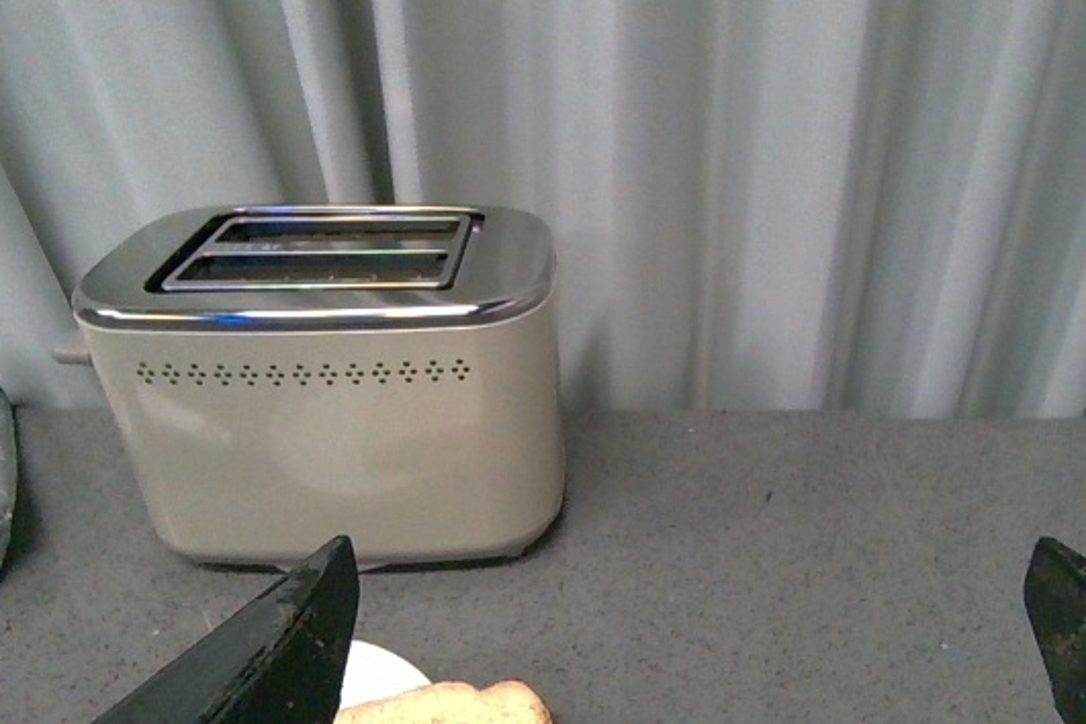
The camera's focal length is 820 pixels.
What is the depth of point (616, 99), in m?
0.541
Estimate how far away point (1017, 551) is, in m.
0.515
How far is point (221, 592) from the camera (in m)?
0.487
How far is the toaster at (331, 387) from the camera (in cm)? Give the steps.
Actual size ≈ 23.9 cm
Endpoints: (103, 387), (557, 387)
Size in pixels = 557 - 103 = 454 px
Distance from the camera = focal length * actual size / size in pixels = 820 * 23.9 / 454 = 43.2 cm
